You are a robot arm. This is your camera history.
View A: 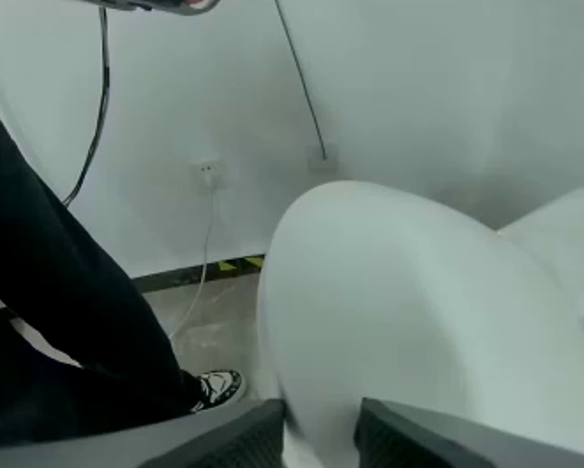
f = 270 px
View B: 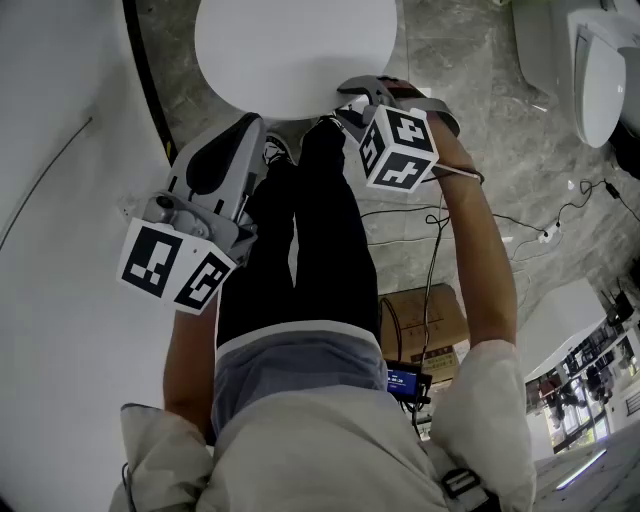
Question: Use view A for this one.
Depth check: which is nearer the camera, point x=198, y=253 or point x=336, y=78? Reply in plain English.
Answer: I'd say point x=336, y=78.

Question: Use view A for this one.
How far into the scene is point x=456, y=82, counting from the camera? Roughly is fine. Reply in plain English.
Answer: The camera is 65 cm from point x=456, y=82.

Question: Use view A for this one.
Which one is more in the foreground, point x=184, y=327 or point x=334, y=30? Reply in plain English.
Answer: Going with point x=334, y=30.

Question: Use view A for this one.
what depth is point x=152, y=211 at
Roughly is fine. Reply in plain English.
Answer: It's roughly 83 cm from the lens.

